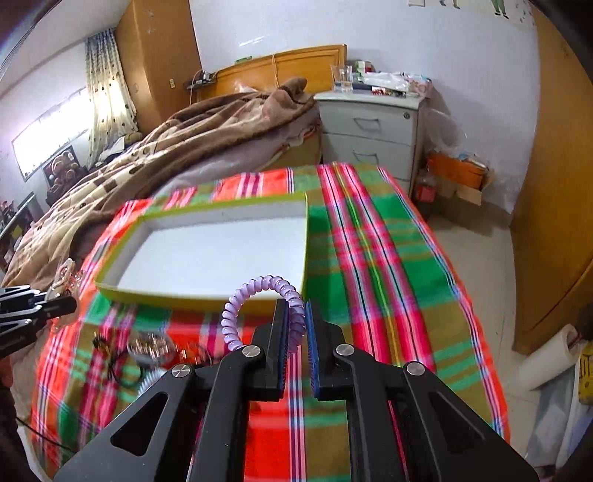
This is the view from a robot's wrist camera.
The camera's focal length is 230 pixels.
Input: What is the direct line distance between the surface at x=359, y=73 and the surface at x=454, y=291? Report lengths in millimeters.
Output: My estimate is 1121 mm.
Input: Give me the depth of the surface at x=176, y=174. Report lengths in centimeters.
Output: Roughly 56.2 cm from the viewpoint.
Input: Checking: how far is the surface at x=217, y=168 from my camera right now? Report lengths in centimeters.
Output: 61.1 cm from the camera.
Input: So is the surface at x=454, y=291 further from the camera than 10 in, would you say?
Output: No
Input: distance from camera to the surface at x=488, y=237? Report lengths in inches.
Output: 33.2 in, roughly.
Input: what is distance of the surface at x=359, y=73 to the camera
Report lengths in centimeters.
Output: Depth: 83.6 cm.
